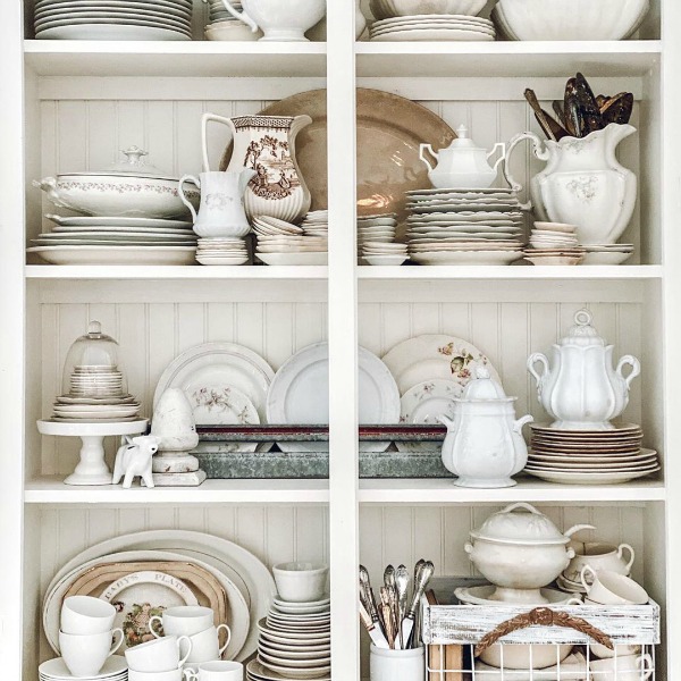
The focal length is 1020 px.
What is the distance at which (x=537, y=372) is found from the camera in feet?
7.02

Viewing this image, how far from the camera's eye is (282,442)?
79.0 inches

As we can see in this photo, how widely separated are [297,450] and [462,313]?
17.8 inches

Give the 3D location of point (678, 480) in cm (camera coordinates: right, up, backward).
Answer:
(62, -26, -186)

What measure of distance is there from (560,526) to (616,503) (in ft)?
0.42

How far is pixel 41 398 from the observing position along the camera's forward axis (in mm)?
2090

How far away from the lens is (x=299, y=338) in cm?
213

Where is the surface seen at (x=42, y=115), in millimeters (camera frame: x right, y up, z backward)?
(-614, 464, -2107)

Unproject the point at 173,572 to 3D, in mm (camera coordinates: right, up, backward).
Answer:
(-337, -467, -2059)

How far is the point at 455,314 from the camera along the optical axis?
214 cm

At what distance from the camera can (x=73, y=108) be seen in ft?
6.94

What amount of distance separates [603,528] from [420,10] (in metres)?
1.11

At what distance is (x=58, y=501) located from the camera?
1.87 meters

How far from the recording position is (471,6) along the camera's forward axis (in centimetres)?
198

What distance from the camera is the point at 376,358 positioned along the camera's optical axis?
2.07m

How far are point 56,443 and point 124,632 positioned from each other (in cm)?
41

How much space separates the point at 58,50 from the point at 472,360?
1011 mm

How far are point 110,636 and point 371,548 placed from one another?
1.84 ft
